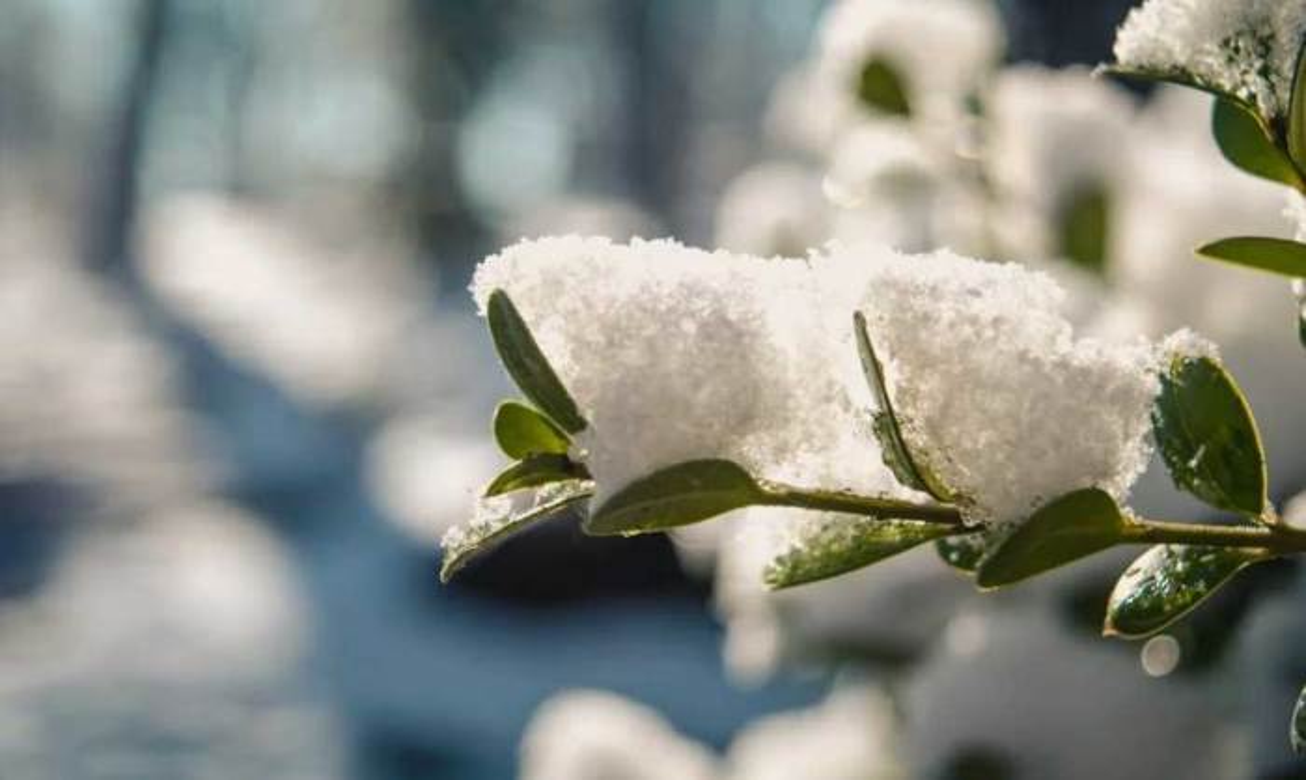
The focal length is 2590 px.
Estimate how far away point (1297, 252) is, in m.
0.27
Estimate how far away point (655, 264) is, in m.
0.26
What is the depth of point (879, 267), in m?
0.25
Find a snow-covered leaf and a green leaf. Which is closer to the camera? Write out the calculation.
Snow-covered leaf: at (890, 424), depth ≈ 24.4 cm
Green leaf: at (847, 547), depth ≈ 27.1 cm
Depths: 24.4 < 27.1
Closer: snow-covered leaf
